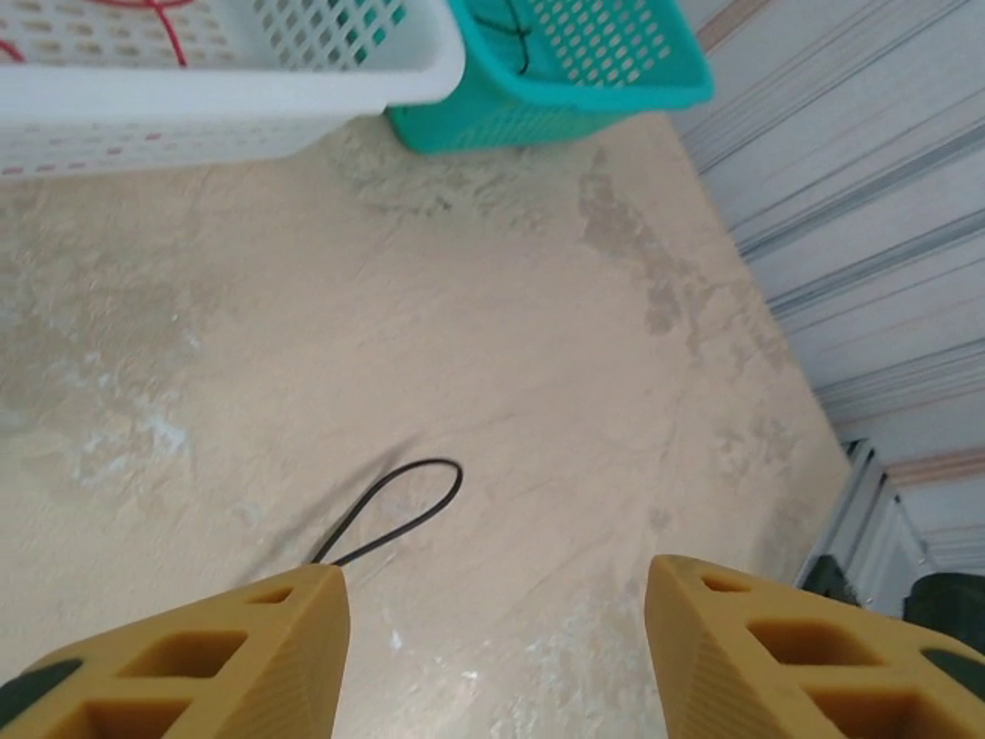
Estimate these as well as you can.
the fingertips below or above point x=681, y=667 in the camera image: Above
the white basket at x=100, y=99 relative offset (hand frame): Left 10.6 centimetres, then up 6.6 centimetres, then forward 10.6 centimetres
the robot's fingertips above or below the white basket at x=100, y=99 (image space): Below
